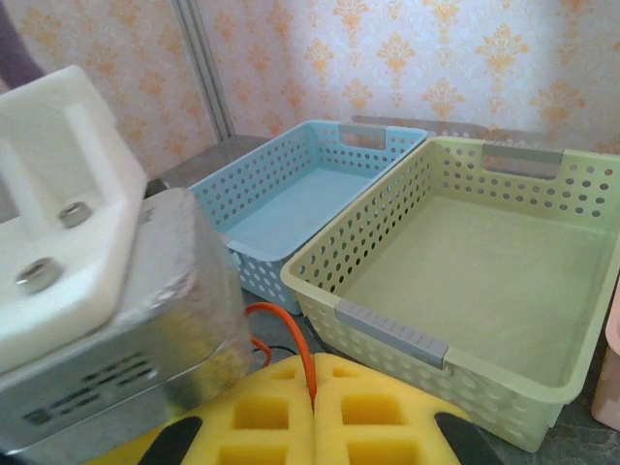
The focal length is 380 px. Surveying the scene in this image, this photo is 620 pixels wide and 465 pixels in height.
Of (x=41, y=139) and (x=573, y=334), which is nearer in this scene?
(x=41, y=139)

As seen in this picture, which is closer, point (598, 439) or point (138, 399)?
point (138, 399)

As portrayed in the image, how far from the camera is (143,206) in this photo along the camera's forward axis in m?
0.080

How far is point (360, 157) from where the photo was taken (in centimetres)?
56.5

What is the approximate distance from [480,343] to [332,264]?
14.3cm

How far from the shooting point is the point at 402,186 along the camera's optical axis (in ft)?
1.422

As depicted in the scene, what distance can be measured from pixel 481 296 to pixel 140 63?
0.698m

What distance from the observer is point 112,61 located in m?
0.660

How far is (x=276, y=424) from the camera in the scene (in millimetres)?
73

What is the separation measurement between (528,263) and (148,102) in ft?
2.285

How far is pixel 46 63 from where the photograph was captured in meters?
0.587

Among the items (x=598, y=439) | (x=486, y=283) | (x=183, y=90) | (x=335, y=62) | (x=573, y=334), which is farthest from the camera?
(x=183, y=90)

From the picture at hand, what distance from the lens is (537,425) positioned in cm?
21.7

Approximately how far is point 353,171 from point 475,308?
1.009 ft

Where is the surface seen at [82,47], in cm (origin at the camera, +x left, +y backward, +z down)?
(38.2, -62.0, -30.0)

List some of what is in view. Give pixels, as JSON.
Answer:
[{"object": "thin orange-red wire", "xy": [302, 354]}]

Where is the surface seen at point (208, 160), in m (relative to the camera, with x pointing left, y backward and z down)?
(0.213, -0.768, -0.140)

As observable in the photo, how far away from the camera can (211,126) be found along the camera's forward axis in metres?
0.849
